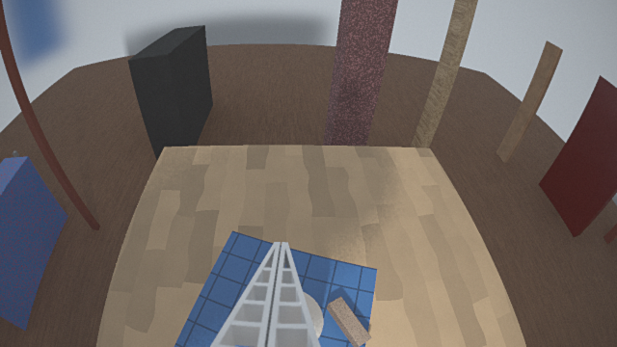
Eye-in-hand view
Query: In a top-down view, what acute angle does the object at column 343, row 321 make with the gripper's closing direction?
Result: 60°
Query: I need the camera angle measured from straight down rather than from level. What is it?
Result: 47°
